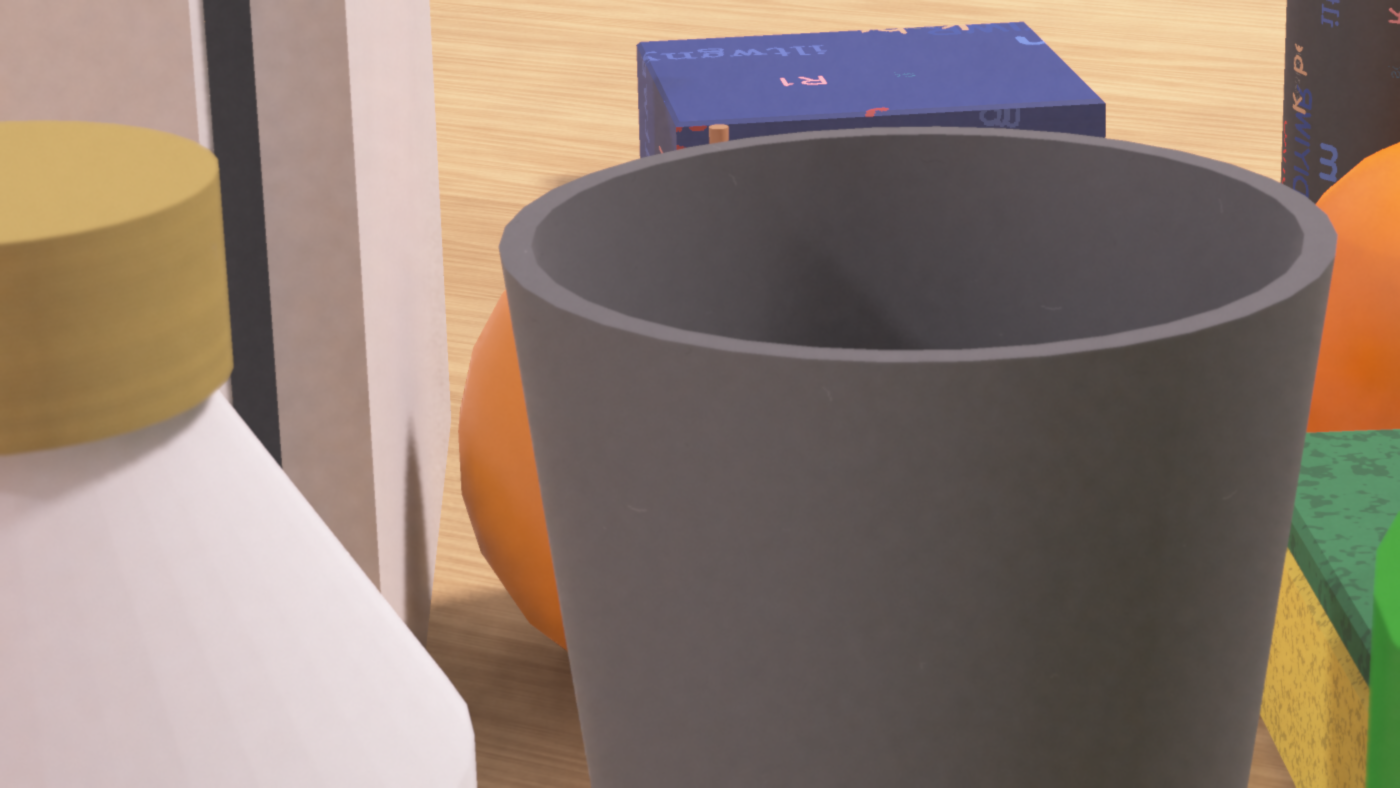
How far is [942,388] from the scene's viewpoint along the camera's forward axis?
274 millimetres

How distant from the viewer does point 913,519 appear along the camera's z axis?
280 millimetres

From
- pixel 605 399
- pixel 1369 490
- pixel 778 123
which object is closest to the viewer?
pixel 605 399

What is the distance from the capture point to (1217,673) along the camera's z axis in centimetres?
29.9

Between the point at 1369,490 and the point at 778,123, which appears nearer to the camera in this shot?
the point at 1369,490

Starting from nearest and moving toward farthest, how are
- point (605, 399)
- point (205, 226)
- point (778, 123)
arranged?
1. point (205, 226)
2. point (605, 399)
3. point (778, 123)

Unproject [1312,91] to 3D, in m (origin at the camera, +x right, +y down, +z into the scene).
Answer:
(0.095, -0.047, 0.519)

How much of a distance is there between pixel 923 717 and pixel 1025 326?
2.67 inches

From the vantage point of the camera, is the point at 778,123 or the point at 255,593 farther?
the point at 778,123

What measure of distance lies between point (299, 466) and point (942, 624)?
0.379ft

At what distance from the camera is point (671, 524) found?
0.289m

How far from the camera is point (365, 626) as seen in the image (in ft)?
0.706

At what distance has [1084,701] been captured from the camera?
29.0 centimetres

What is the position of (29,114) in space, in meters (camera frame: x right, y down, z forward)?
(-0.071, -0.029, 0.353)

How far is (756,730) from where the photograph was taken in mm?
293

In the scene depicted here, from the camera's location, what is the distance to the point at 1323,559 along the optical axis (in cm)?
39.5

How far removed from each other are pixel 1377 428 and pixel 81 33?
19.6cm

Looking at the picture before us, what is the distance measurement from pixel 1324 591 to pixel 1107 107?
36.3 centimetres

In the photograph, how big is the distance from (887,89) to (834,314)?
0.993ft

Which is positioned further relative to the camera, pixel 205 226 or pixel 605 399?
pixel 605 399

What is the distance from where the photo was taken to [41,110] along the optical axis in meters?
0.352

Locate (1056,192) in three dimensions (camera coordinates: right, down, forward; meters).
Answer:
(0.036, -0.020, 0.340)
